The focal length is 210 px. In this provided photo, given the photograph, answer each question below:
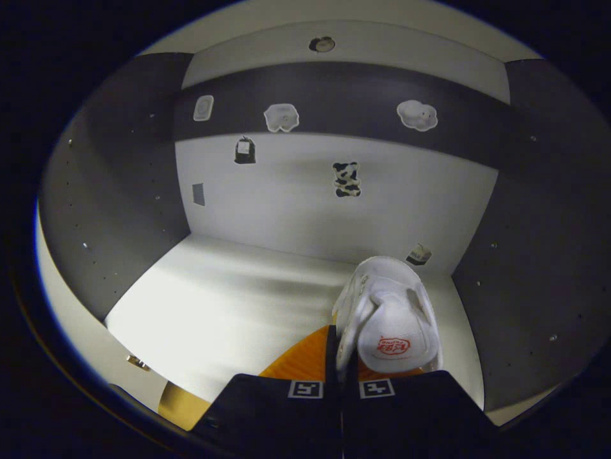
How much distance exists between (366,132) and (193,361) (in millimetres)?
344

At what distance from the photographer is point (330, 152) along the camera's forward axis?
8.98 inches

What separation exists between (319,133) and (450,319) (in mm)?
314

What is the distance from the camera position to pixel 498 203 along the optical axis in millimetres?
169

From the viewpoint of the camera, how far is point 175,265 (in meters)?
0.283

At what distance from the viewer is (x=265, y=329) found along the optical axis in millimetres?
198

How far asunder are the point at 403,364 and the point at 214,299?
0.752 ft

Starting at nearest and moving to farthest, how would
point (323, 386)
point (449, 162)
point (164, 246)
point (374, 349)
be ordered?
point (323, 386)
point (374, 349)
point (449, 162)
point (164, 246)

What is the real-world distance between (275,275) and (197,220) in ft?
0.645

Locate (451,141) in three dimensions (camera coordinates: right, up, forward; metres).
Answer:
(0.168, 0.123, 0.175)

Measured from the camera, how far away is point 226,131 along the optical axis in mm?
243

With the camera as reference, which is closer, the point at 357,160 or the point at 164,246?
the point at 357,160

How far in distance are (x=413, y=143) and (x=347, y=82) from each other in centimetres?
11.5

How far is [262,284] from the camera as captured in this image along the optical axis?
26.3 centimetres

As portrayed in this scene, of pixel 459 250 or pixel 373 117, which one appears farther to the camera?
pixel 459 250

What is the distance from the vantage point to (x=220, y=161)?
27.1 centimetres

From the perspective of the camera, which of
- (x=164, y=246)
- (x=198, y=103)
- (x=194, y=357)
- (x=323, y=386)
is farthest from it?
(x=164, y=246)

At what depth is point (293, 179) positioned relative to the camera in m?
0.259

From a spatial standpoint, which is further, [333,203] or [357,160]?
[333,203]

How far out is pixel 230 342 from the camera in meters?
0.179

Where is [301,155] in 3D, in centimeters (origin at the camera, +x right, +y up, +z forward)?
(-0.7, 10.4, 23.9)

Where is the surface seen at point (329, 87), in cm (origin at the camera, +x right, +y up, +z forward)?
(1.9, 18.8, 18.3)

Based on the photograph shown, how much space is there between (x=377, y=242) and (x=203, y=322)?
0.861 ft
